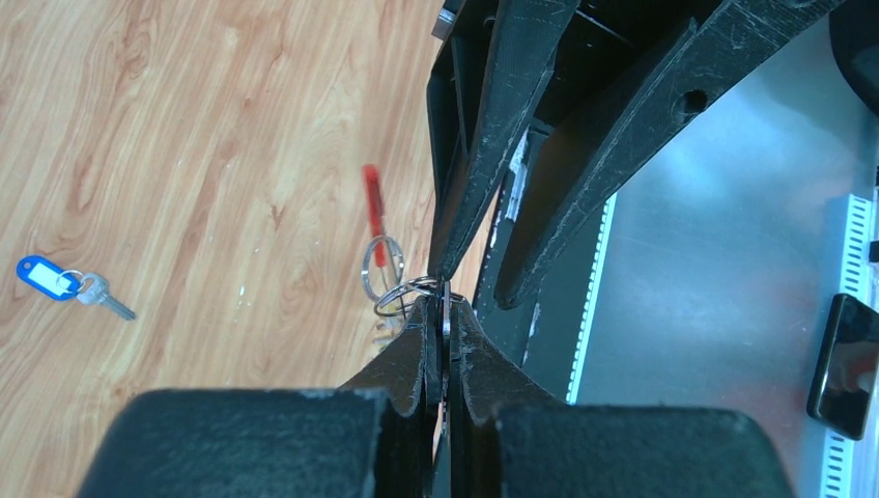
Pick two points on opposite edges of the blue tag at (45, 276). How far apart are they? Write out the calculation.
True size ≈ 5.1 cm
Opposite edges: (20, 261), (75, 295)
Size in pixels = sqrt((75 - 20)^2 + (295 - 261)^2) = 65 px
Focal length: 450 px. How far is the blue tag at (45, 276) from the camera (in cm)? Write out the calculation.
Distance = focal length * true size / size in pixels = 450 * 5.1 / 65 = 35.3 cm
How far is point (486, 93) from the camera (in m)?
0.12
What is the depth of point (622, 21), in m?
0.13
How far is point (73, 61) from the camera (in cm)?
38.9
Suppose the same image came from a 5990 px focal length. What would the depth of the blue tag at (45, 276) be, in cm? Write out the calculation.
Distance = focal length * true size / size in pixels = 5990 * 5.1 / 65 = 470.0 cm
